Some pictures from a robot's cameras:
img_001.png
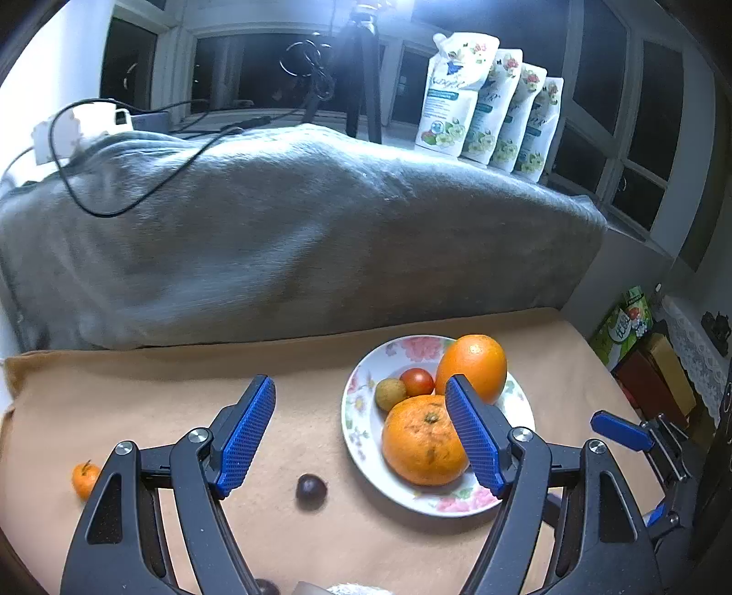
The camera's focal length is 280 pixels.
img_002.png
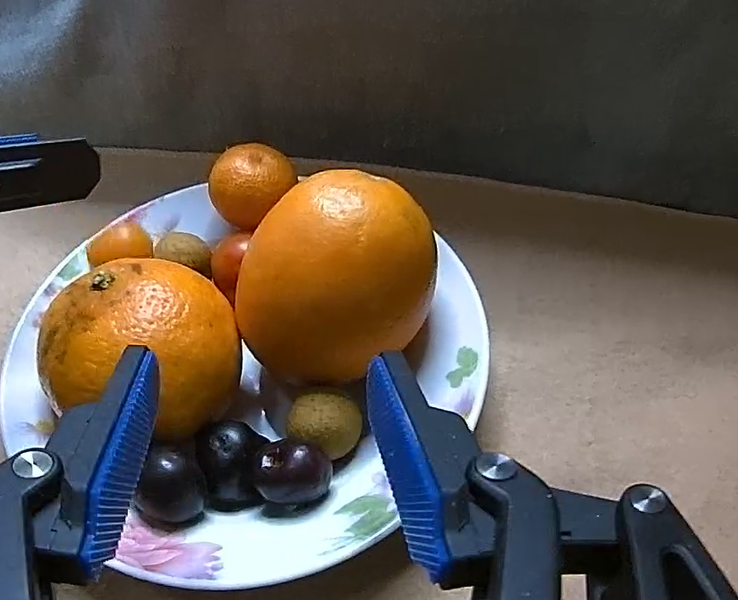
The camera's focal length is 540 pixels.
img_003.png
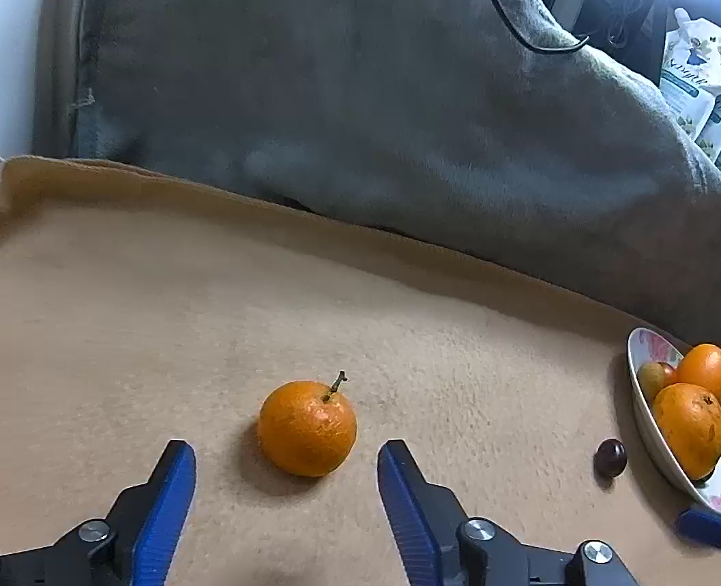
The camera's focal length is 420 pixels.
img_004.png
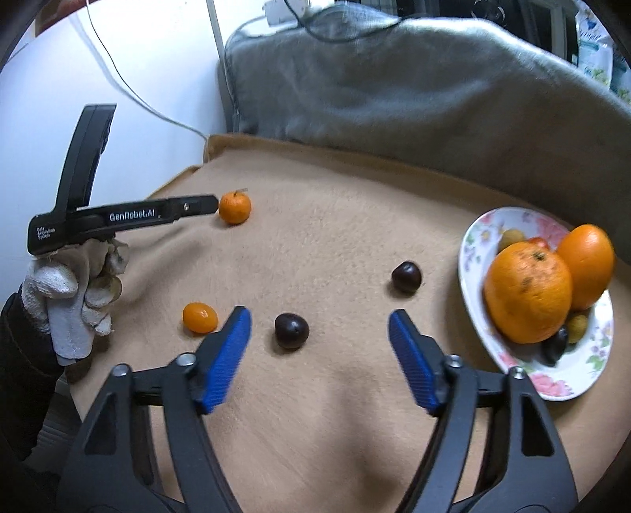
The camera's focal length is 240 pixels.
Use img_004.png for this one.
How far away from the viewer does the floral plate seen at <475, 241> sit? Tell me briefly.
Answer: 16.5 cm from the camera.
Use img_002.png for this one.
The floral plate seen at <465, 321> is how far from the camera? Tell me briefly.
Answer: Estimated at 18.6 cm.
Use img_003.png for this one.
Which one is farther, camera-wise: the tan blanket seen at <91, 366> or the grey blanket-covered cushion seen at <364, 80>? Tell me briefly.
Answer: I think the grey blanket-covered cushion.
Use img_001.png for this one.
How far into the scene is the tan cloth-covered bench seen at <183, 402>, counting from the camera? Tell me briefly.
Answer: Approximately 20.2 cm.
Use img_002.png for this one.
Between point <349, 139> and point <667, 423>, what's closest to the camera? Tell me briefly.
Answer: Should be point <667, 423>.
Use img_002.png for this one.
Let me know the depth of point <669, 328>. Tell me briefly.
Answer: Around 20.5 cm.
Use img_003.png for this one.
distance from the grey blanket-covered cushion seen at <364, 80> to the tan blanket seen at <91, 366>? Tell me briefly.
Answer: Roughly 19.5 cm.
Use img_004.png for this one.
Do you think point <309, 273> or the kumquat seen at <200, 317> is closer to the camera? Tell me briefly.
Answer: That's the kumquat seen at <200, 317>.
